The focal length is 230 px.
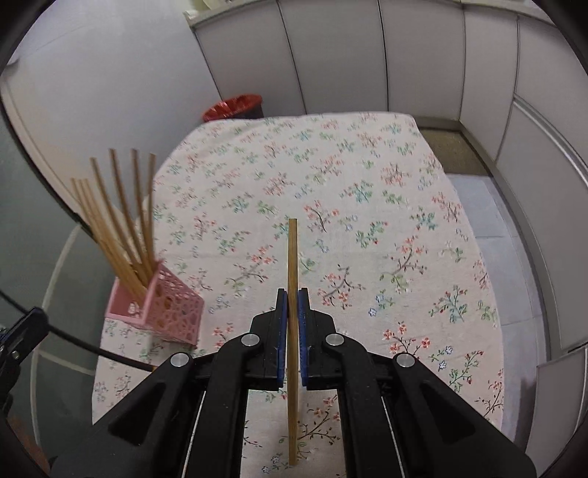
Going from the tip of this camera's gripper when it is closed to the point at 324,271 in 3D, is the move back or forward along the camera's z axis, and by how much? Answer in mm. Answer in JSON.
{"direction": "forward", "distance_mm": 144}

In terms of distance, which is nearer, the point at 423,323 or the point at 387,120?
the point at 423,323

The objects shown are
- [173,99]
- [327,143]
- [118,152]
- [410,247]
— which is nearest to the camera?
[410,247]

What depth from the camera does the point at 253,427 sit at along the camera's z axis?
0.18m

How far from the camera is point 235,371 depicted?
0.06 metres

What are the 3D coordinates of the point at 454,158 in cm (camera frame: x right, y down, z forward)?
(71.0, -36.1, 77.1)

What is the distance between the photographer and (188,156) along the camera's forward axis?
49.5 cm

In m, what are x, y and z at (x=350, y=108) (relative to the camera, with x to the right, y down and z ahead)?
(0.268, -0.622, 0.916)

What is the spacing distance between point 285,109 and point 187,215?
32.74 inches

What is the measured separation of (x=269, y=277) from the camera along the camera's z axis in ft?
0.94

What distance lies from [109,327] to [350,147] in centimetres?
56.6

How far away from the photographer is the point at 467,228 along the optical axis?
9.94 inches

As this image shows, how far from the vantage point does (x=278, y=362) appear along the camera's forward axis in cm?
6.8

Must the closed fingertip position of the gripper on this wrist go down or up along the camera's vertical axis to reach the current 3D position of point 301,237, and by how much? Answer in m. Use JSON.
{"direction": "up", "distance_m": 0.040}

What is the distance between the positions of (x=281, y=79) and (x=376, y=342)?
3.449 feet

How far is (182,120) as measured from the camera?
0.71m

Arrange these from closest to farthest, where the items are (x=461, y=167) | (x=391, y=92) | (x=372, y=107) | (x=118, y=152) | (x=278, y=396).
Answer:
(x=278, y=396) → (x=118, y=152) → (x=461, y=167) → (x=391, y=92) → (x=372, y=107)

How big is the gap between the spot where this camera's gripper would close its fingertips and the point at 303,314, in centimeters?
3.6

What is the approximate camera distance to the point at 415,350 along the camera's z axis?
0.629 ft

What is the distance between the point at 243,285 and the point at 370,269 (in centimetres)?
16.1

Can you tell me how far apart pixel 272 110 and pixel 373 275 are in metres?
1.01

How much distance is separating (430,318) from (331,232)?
0.17 meters

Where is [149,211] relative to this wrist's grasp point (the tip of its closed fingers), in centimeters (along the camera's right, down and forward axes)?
(-13.2, -6.2, 4.4)

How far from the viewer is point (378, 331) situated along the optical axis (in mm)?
215

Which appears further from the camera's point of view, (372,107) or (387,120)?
(372,107)

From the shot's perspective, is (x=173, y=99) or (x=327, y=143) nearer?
(x=327, y=143)

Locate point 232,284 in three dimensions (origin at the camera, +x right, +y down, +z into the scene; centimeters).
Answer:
(-8.3, 6.0, 29.3)
